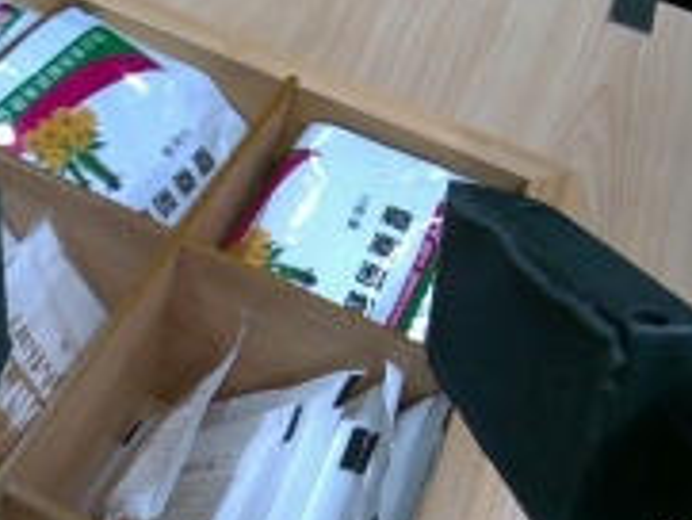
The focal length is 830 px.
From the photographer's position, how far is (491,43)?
416 millimetres

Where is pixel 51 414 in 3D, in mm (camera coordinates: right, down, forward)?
(-55, 29, 147)

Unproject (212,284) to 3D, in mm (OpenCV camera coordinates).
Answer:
(-31, 6, 189)

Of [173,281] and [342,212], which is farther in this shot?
[342,212]

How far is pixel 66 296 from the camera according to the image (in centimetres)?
19.3

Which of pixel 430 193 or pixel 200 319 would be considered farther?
pixel 430 193

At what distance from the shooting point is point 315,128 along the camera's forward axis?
23.7 cm

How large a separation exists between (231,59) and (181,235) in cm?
7.2

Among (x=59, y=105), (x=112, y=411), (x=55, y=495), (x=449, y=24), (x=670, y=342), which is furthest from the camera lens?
(x=449, y=24)

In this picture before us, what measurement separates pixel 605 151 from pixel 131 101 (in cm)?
22.9

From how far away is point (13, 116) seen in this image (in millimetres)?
201

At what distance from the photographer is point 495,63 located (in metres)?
0.41

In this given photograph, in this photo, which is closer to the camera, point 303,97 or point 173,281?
point 173,281

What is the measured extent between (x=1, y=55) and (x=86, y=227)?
61 millimetres

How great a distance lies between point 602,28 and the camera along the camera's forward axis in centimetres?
44.9

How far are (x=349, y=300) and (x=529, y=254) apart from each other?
13.1 centimetres

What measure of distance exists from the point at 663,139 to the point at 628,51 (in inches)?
2.63

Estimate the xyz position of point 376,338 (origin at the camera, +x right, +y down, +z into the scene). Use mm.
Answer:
(6, 17, 183)

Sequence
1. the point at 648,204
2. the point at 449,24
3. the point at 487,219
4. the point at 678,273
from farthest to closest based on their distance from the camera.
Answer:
the point at 449,24, the point at 648,204, the point at 678,273, the point at 487,219

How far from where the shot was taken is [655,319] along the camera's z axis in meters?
0.07

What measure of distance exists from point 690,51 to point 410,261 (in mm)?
299

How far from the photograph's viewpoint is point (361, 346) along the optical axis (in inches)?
7.29

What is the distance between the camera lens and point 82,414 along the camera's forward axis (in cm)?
16.4
